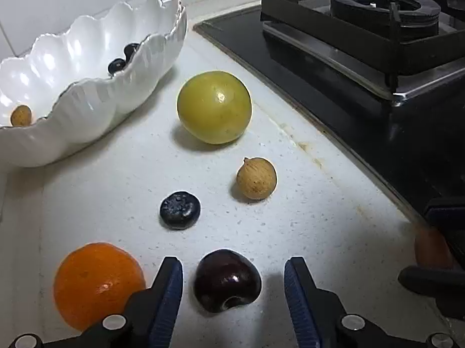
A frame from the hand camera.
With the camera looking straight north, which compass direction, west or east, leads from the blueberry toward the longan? east
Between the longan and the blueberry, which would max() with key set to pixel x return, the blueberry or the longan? the longan
